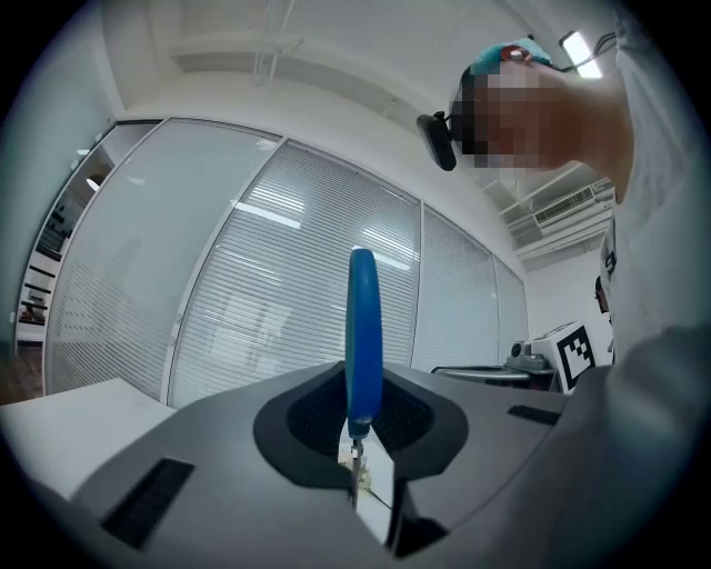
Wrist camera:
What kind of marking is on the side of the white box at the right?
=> A black-and-white square marker pattern
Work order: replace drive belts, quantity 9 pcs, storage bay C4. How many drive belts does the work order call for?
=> 9 pcs
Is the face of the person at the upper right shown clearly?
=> No, the face is hidden by pixelation.
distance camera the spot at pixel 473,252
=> Roughly 1373 mm.
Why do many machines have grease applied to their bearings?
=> Grease reduces friction and wear between the moving parts.
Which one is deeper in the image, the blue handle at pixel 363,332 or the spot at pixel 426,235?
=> The spot at pixel 426,235 is farther.
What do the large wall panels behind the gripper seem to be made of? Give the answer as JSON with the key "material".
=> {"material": "glass"}
